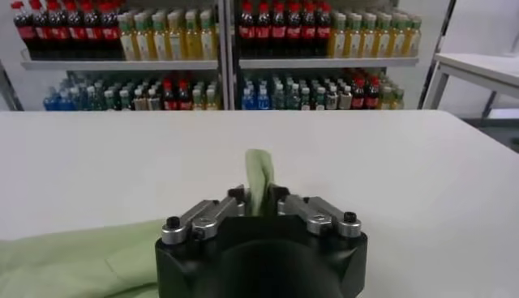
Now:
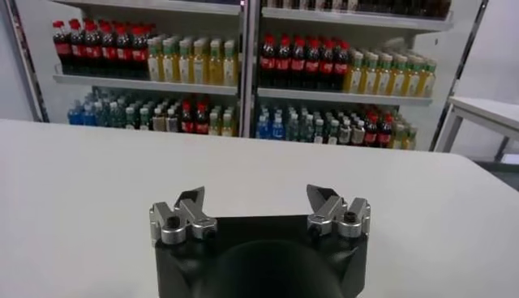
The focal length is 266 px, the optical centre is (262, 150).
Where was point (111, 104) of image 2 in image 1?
[88, 89]
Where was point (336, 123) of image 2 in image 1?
[323, 90]
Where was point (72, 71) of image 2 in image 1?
[41, 56]
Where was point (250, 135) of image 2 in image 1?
[236, 110]
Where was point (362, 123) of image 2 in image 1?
[348, 88]
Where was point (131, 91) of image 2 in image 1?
[108, 74]
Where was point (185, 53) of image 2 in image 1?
[159, 28]
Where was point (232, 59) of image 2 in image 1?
[209, 31]
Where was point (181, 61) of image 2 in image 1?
[156, 37]
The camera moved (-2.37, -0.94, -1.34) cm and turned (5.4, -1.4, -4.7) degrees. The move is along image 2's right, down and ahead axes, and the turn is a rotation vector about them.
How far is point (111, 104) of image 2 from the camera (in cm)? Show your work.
Match in image 1: (88, 89)
Lens distortion: small
Corrected for the turn = (88, 89) rotated by (-5.4, 1.4, 4.7) degrees = (105, 102)
Parallax in x = 105 - 111 = -6 px, too small to triangulate
Depth ≈ 135.5 cm
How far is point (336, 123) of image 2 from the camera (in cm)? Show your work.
Match in image 1: (323, 90)
Lens distortion: small
Corrected for the turn = (323, 90) rotated by (-5.4, 1.4, 4.7) degrees = (333, 121)
Parallax in x = 333 - 336 = -3 px, too small to triangulate
Depth ≈ 137.7 cm
